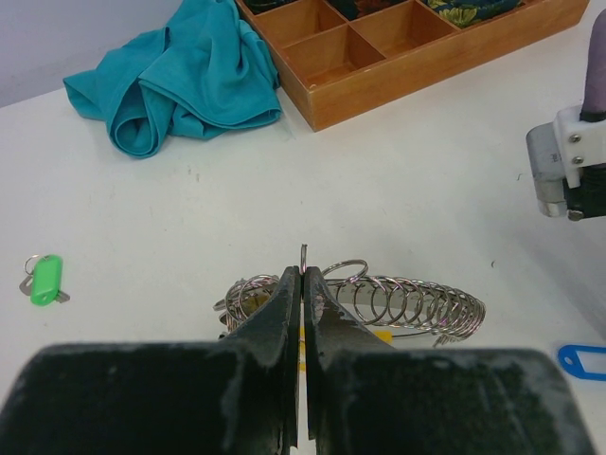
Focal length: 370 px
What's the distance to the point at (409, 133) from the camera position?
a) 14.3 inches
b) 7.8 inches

a)

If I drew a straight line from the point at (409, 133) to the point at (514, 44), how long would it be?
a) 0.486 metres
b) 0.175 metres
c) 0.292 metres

b)

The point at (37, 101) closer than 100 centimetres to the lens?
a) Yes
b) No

a)

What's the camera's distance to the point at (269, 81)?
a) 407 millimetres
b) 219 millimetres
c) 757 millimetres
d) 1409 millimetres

a)

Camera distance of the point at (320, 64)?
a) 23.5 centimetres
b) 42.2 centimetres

b)

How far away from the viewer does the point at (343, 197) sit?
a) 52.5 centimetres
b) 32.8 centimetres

b)

